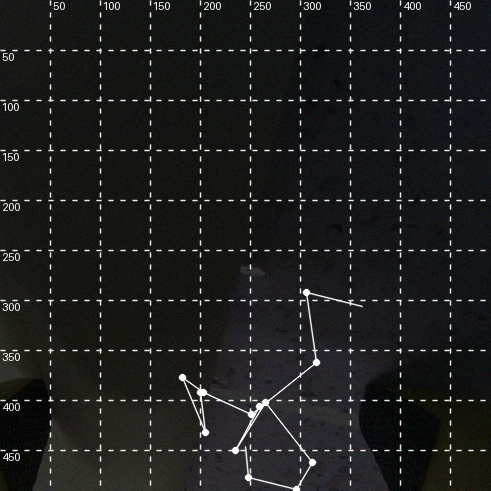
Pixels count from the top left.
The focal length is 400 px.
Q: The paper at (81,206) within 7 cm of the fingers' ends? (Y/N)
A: Y.
